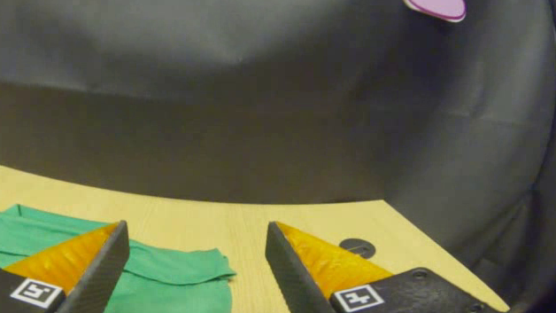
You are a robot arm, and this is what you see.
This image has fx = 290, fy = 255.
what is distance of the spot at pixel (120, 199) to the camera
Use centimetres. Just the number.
37.0
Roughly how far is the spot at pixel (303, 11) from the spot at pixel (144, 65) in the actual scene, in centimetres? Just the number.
21.3
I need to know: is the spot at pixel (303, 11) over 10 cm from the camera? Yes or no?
Yes.
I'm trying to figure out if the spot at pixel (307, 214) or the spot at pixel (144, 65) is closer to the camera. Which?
spot at pixel (144, 65)
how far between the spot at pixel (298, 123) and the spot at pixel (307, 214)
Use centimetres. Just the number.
16.1
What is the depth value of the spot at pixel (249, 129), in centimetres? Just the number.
37.1
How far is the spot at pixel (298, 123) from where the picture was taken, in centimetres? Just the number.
38.2
